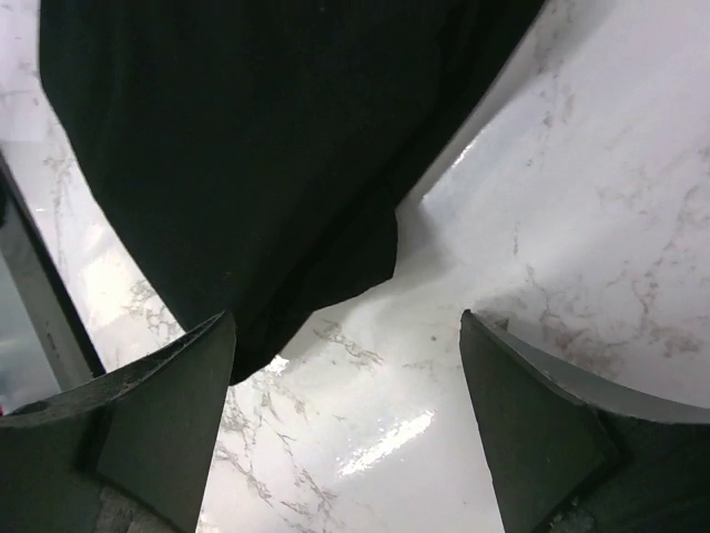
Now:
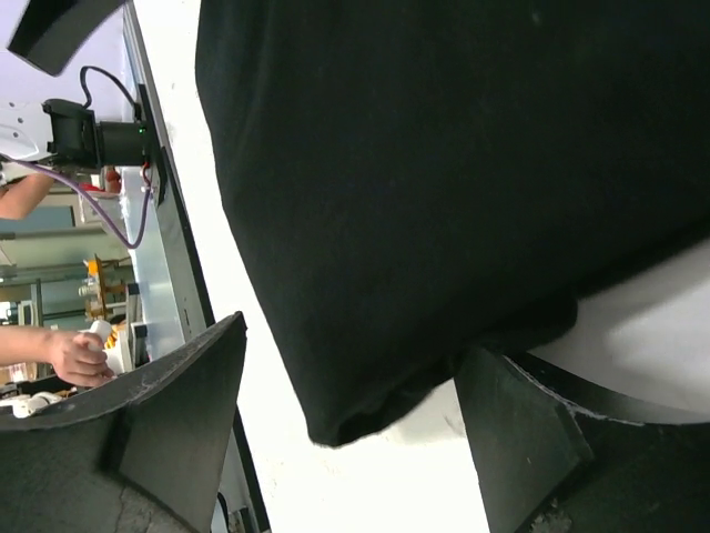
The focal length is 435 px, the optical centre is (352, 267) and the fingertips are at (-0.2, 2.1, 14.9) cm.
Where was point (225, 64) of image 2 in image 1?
[72, 62]
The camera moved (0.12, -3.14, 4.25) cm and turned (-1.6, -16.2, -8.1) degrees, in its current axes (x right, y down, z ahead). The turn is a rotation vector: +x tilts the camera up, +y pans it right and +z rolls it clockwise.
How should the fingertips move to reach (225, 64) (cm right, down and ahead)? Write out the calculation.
Same point in image 1: (72, 62)
Lens distortion: small, but the point shifts too little to triangulate reliably
Depth: about 22.9 cm
Right of the camera: about -6.8 cm
Down from the camera: about -10.8 cm
Offset = (right, down, depth) - fingertips = (-6.8, -10.8, 22.9) - (-0.2, 2.1, 14.9) = (-6.6, -12.9, 8.0) cm
Between the fingers? no
